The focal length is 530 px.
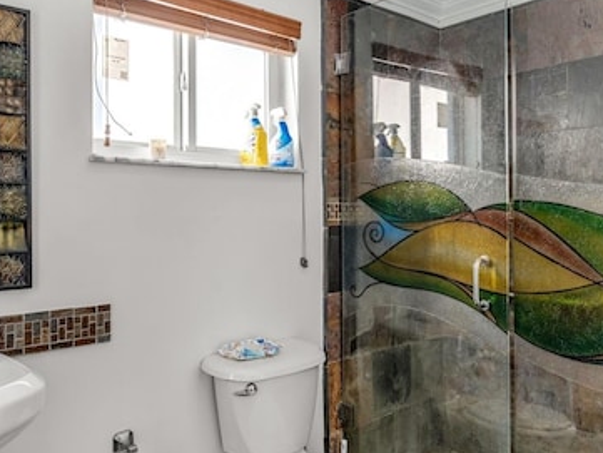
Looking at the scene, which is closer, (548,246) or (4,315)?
(4,315)

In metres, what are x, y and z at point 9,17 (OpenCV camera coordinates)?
(-0.83, -0.59, 1.37)

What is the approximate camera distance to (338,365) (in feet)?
7.84

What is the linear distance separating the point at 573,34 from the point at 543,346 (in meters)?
1.22

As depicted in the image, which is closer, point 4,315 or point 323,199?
point 4,315

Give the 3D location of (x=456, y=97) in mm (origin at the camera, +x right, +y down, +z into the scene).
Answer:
(591, -506, 2202)

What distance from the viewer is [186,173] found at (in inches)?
71.2

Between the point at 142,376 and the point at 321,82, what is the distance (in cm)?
142

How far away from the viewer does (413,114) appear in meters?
2.28

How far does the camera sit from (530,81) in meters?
2.28

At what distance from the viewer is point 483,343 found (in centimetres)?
218

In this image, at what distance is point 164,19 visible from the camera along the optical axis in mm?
1757

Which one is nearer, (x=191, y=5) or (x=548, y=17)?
(x=191, y=5)

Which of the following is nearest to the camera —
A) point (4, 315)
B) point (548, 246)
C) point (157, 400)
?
point (4, 315)

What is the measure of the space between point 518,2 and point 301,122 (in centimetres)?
92

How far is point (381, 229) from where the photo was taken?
2.35 meters

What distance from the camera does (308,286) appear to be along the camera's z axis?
7.41ft

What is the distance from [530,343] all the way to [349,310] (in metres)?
0.70

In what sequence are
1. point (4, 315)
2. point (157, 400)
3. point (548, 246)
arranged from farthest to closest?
point (548, 246)
point (157, 400)
point (4, 315)

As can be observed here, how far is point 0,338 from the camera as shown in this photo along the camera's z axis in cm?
136

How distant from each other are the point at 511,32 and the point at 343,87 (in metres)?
0.66

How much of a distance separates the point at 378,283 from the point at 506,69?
982 millimetres

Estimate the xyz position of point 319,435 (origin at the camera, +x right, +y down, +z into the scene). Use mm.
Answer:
(66, 894, 2302)
